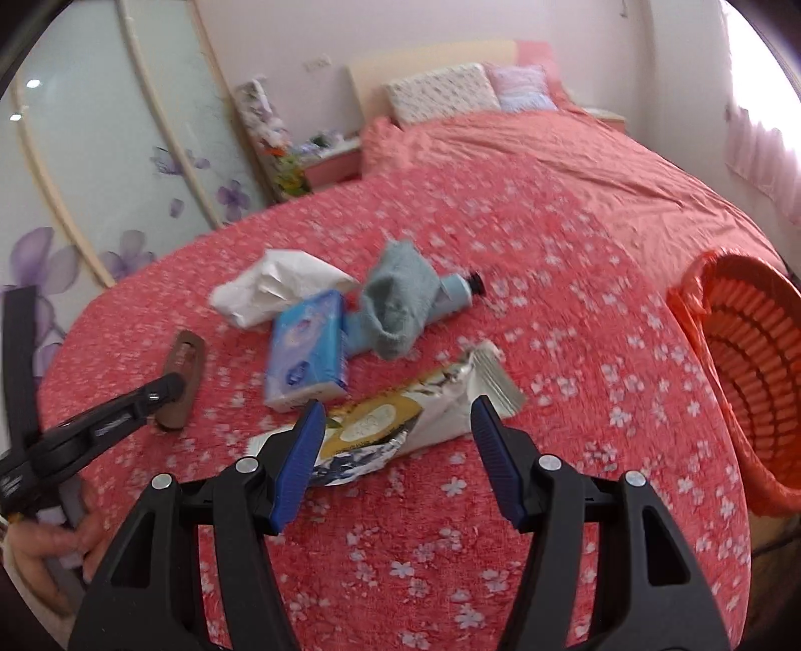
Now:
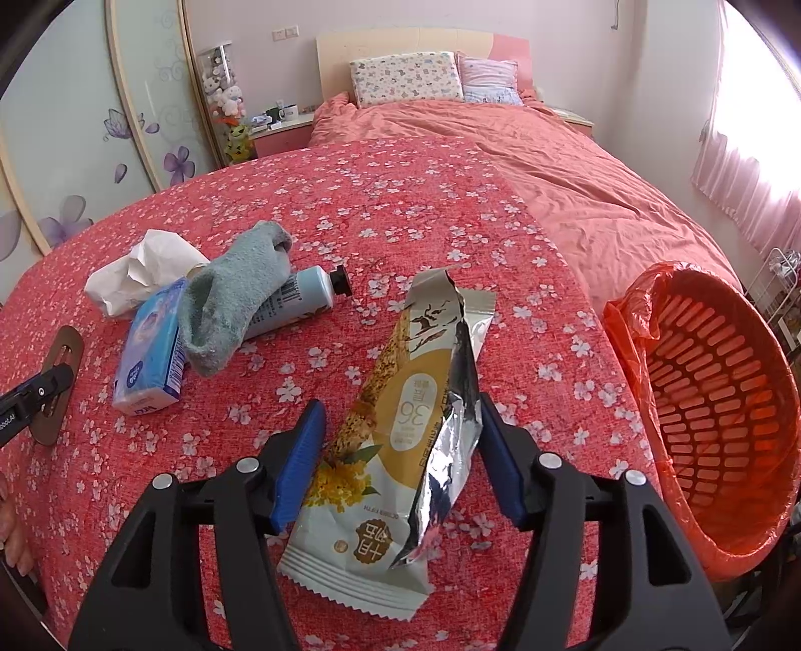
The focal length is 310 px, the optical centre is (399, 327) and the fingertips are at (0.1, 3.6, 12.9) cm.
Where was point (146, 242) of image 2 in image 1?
[276, 260]
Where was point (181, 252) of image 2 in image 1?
[319, 268]
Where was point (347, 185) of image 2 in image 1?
[442, 206]
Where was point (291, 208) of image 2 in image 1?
[400, 229]
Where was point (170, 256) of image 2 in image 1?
[308, 272]
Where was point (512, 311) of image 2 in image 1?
[602, 298]
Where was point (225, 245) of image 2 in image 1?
[346, 263]
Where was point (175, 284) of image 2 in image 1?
[323, 294]
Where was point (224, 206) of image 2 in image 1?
[327, 229]
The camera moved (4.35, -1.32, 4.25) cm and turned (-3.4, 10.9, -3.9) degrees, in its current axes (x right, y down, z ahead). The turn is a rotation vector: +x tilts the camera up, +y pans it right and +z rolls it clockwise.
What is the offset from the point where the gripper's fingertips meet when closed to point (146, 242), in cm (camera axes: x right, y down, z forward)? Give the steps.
Match in image 1: (276, 260)
Lens distortion: too large to triangulate
Depth ≈ 15.3 cm
Right of the camera ≈ -17.3 cm
Down from the camera ≈ -5.8 cm
From the fingertips = (right, down, depth) - fingertips = (-17.3, -5.8, 15.3) - (0.1, 3.6, 12.9) = (-17.4, -9.4, 2.4) cm
Between the fingers? no
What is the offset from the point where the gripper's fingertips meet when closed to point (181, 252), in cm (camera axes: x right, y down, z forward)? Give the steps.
Match in image 1: (319, 268)
Lens distortion: too large to triangulate
Depth ≈ 15.5 cm
Right of the camera ≈ -13.7 cm
Down from the camera ≈ -4.7 cm
From the fingertips = (right, down, depth) - fingertips = (-13.7, -4.7, 15.5) - (0.1, 3.6, 12.9) = (-13.8, -8.3, 2.6) cm
Between the fingers? no
